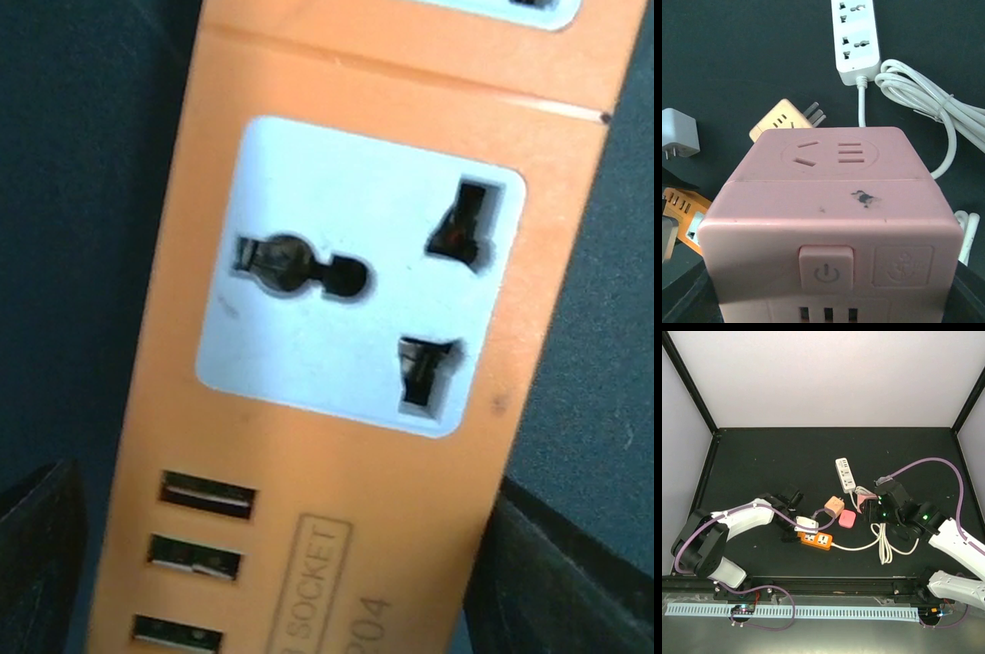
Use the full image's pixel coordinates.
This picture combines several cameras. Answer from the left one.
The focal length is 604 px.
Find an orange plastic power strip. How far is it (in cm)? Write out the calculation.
Pixel: (388, 76)
Endpoints: (156, 243), (550, 319)
Apparent size = √((550 - 156)² + (319 - 243)²) = 401 px
True size ≈ 4.9 cm
Depth = focal length × true size / apparent size = 604 × 4.9 / 401 = 7.4 cm
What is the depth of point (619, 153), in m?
0.098
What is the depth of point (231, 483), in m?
0.079
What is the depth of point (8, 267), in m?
0.106
